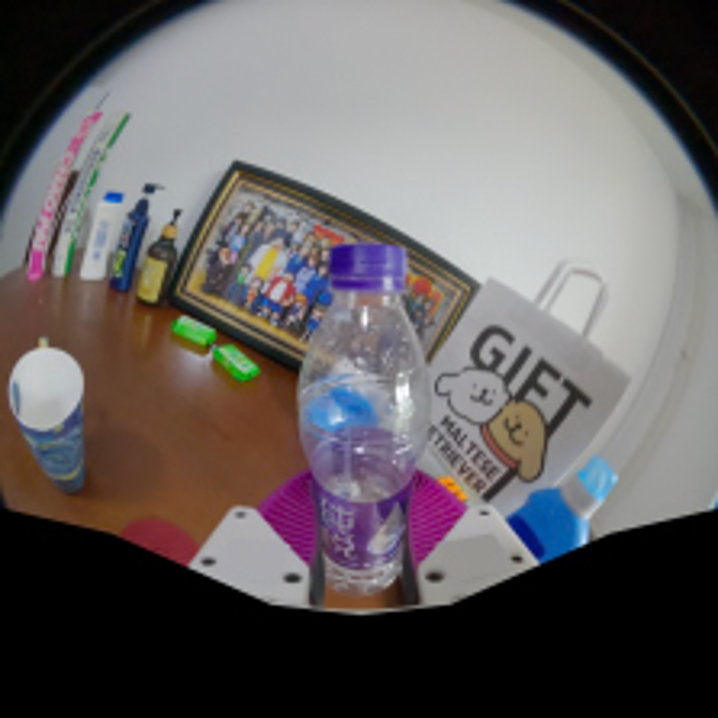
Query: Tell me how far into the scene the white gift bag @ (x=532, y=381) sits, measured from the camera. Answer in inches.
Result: 13.9 in
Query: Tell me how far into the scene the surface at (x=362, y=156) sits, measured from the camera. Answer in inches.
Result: 20.0 in
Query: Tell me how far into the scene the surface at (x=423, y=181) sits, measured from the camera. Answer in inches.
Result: 21.0 in
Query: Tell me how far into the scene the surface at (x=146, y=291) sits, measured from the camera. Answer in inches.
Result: 16.8 in
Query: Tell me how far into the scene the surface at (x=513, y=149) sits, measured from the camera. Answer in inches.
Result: 19.4 in
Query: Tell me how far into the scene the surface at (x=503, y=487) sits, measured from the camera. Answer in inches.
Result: 13.6 in
